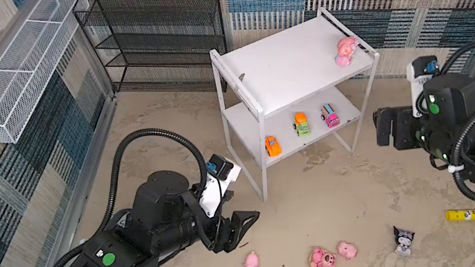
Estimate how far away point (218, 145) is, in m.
1.081
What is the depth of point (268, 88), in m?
0.753
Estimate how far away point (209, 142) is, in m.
1.088
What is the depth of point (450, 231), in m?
0.918
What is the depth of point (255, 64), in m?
0.803
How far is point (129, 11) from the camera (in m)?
1.054
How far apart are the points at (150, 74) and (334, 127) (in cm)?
65.9
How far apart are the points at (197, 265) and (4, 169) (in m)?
0.458
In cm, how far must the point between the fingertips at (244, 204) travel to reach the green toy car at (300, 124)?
26.6
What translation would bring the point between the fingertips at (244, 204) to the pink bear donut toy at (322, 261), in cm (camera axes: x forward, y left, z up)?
14.7, -16.1, -16.0
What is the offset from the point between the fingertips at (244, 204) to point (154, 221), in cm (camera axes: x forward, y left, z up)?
-19.6, 10.1, 2.3
